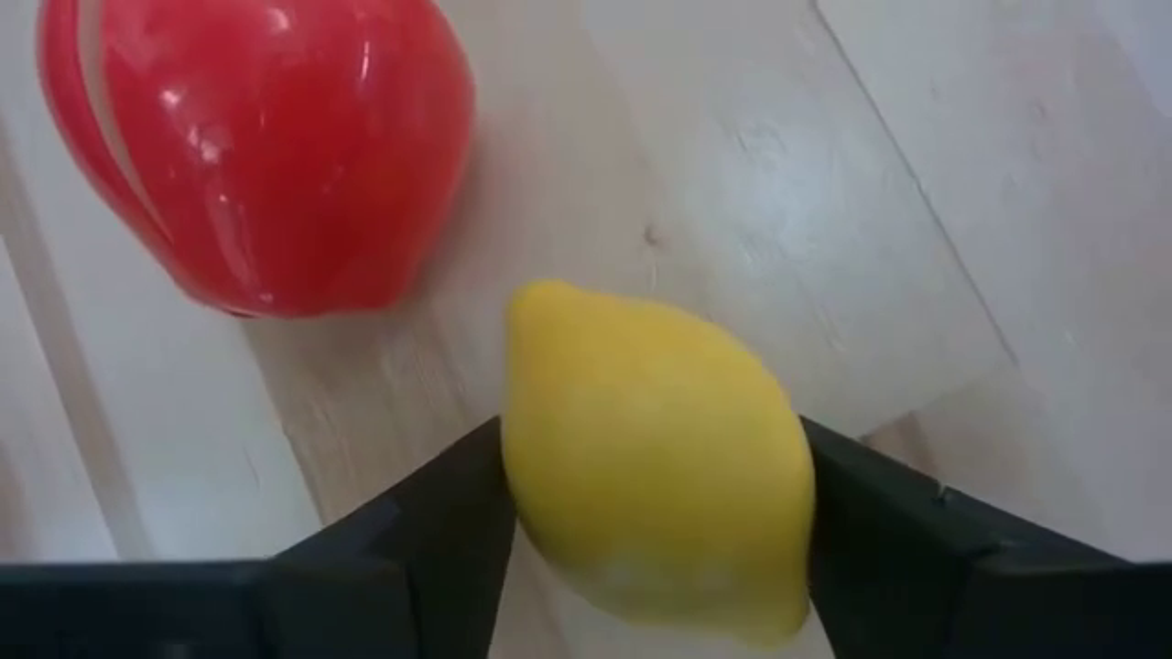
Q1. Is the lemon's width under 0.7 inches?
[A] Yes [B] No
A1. B

